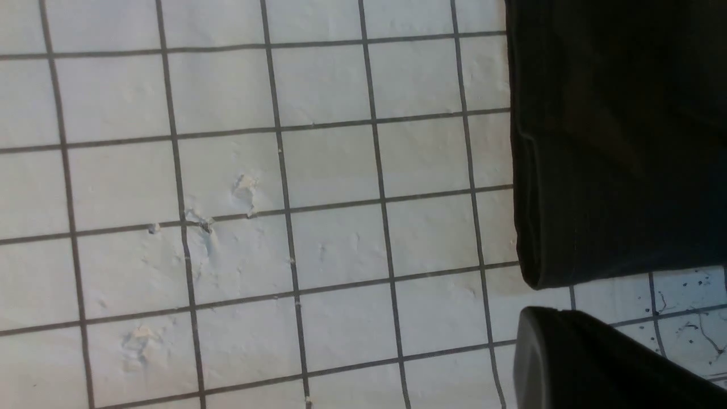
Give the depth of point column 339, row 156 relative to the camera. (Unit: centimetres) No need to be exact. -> about 25 centimetres
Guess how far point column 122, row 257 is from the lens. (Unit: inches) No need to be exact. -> about 9 inches
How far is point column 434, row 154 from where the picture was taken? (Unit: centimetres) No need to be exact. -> about 26 centimetres
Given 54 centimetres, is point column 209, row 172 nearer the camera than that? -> yes
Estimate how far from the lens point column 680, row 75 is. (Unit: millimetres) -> about 276 millimetres
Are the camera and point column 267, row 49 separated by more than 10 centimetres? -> yes
